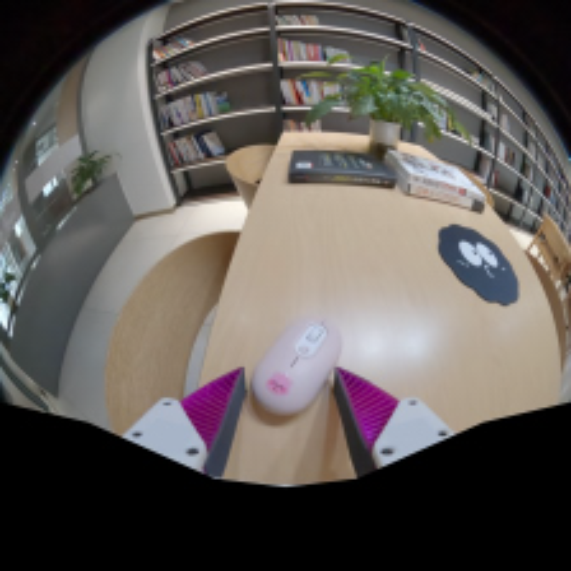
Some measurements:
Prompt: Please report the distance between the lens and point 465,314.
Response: Roughly 22.7 centimeters from the viewpoint.

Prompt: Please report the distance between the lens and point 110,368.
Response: Roughly 22.2 centimeters from the viewpoint.

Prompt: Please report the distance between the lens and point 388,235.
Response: Roughly 33.1 centimeters from the viewpoint.

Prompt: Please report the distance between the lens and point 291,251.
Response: Roughly 31.8 centimeters from the viewpoint.

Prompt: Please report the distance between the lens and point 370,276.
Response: Roughly 28.0 centimeters from the viewpoint.

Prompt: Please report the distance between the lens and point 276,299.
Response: Roughly 26.6 centimeters from the viewpoint.

